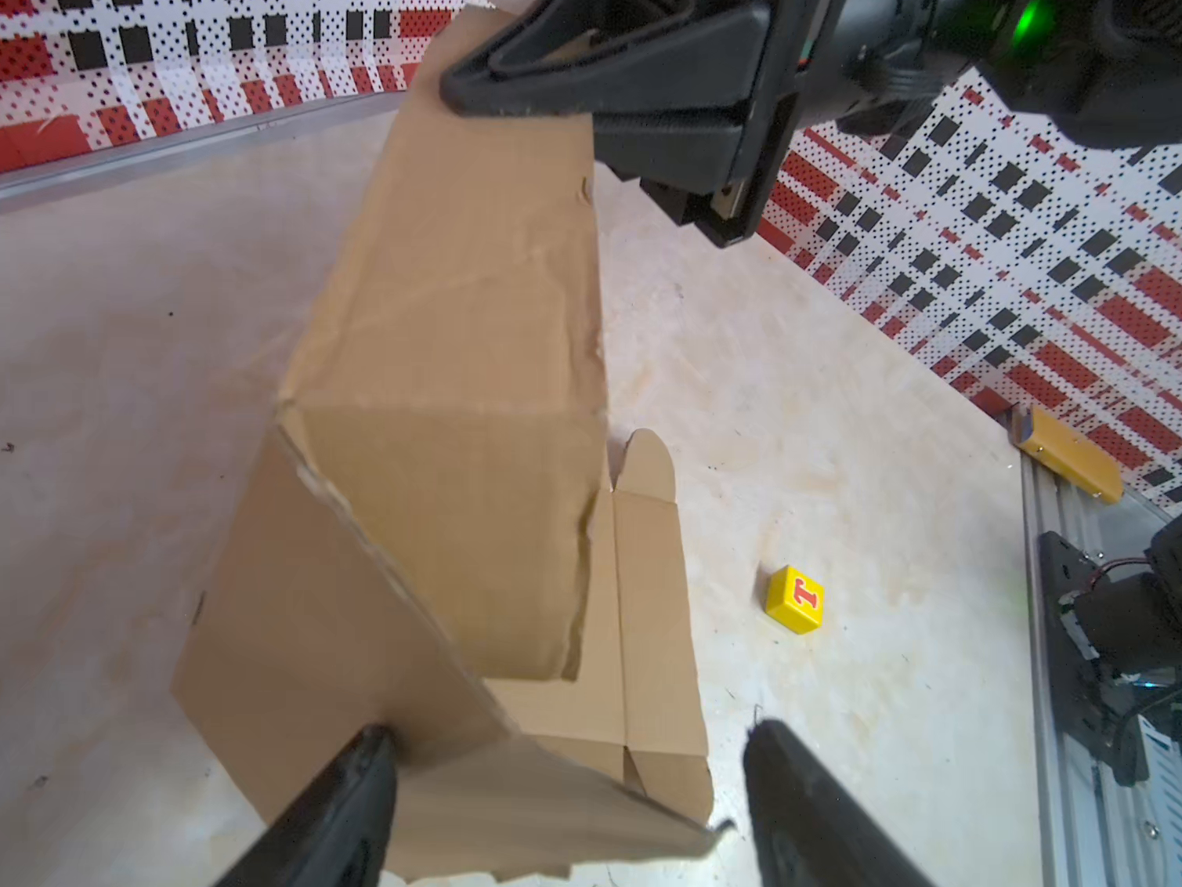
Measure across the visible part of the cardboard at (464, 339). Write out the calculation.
Physical span ≈ 4.5 cm
Endpoints: (312, 321), (601, 357)
Span in the image = √((601 - 312)² + (357 - 321)²) = 291 px
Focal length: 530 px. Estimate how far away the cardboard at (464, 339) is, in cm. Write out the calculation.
Depth = focal length × physical span / span in the image = 530 × 4.5 / 291 = 8.2 cm
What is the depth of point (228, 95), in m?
0.430
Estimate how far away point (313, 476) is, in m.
0.077
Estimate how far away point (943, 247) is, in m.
0.612
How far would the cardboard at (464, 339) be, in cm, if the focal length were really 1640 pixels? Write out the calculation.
Depth = focal length × physical span / span in the image = 1640 × 4.5 / 291 = 25.4 cm
